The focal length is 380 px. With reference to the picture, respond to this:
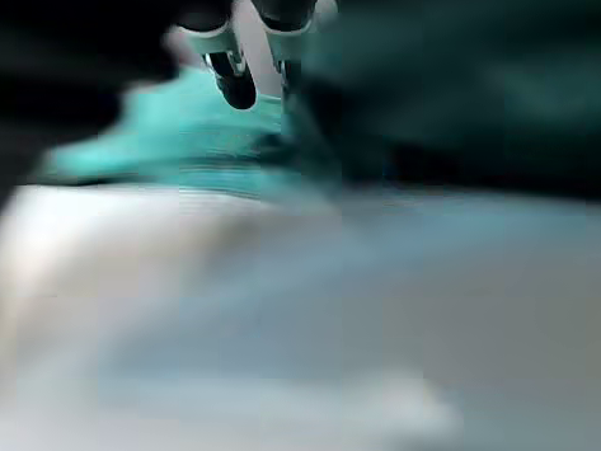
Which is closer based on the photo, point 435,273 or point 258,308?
point 435,273

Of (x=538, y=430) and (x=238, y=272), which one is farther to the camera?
(x=238, y=272)

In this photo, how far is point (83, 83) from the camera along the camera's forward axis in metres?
0.069

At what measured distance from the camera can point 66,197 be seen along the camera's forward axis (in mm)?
200

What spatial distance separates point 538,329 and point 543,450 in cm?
3.3

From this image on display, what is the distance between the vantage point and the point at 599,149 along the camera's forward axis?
10.2cm

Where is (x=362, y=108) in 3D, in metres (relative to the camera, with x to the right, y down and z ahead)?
(0.018, -0.033, 0.105)

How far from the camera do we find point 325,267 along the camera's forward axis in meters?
0.113

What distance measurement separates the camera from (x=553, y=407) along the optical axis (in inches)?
4.23

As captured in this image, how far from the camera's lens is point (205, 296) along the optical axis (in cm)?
15.6

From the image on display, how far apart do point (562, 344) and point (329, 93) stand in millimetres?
97

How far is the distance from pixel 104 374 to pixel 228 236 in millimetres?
68

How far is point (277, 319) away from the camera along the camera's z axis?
14.3 centimetres

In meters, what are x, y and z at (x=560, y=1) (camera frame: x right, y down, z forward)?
(0.080, -0.069, 0.109)

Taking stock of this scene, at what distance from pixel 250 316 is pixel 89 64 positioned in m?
0.103

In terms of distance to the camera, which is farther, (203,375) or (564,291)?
(203,375)

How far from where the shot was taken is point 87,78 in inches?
2.66

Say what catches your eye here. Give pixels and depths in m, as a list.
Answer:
- white duvet [317, 310]: 0.137 m
